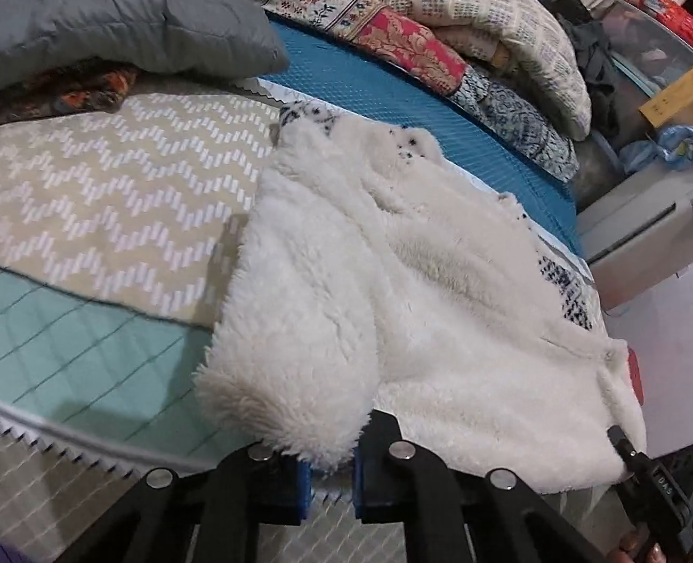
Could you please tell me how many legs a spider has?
A spider has eight legs.
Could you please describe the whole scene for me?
A fluffy cream-colored fabric item lies spread over patterned mats, with black gripper jaws reaching toward its near edge. Around it are a grey cushion-like item, folded patterned textiles and a blue textured surface. Some assorted household items are piled in the upper right corner.
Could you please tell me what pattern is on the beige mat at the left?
It has a pale zigzag pattern made of small dashes.
How far off is the blue sheet at (383, 88) from whoever took this picture in inches? No need to be exact.
20
Is the spot at (474, 130) farther from the camera than the large white fleece garment at (408, 274), or is it the other way around?
spot at (474, 130)
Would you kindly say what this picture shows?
It shows black grippers at the edge of a soft, cream-colored fleecy fabric item laid out among mats and folded bedding.
How much distance separates the camera from the spot at (166, 180) in inches? No need to be exact.
9
